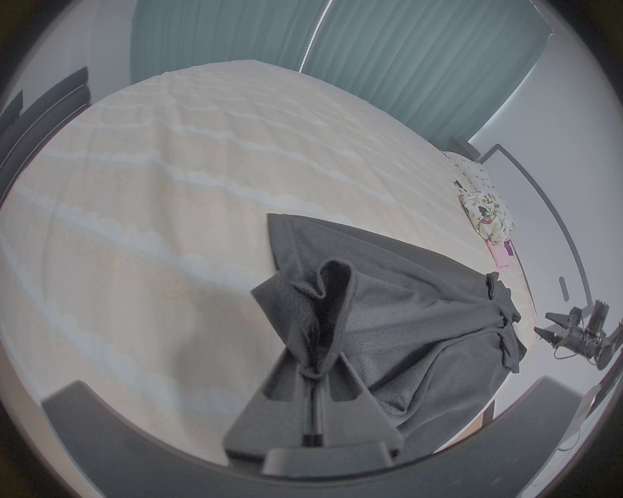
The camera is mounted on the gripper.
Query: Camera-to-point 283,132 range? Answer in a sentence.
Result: As far as I can tell, point 283,132 is 20.7 cm from the camera.
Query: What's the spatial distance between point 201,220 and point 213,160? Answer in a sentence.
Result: The distance of point 201,220 from point 213,160 is about 7.5 cm.
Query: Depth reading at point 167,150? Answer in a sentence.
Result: Measured from the camera, point 167,150 is 12.5 cm away.
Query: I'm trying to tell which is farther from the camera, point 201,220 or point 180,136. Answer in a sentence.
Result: Of the pair point 201,220 and point 180,136, the one farther out is point 180,136.
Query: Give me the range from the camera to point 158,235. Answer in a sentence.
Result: The distance from the camera to point 158,235 is 9.2 cm.
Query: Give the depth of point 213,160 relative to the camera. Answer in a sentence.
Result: From the viewpoint of this photo, point 213,160 is 14.1 cm away.
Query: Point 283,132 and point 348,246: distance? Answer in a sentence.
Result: The actual distance between point 283,132 and point 348,246 is close to 18.9 cm.
